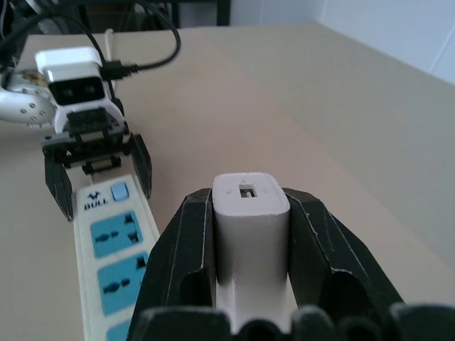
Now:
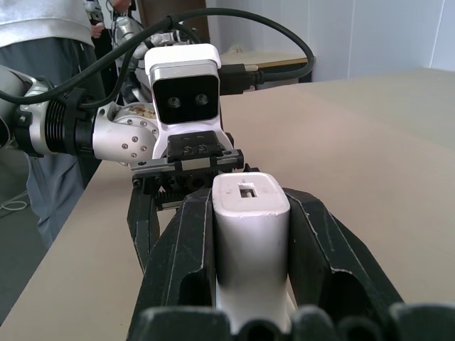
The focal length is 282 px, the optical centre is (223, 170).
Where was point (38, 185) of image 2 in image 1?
out of view
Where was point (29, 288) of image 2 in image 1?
out of view
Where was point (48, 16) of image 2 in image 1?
out of view
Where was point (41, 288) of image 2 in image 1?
out of view
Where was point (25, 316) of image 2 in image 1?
out of view
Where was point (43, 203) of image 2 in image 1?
out of view
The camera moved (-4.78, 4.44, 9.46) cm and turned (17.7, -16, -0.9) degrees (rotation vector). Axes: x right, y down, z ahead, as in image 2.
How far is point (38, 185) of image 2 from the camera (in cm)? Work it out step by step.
Match in image 1: out of view, so can't triangulate
Depth by eye ≈ 87.2 cm
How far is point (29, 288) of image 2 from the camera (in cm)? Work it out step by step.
Match in image 1: out of view, so can't triangulate
Depth by eye ≈ 19.3 cm
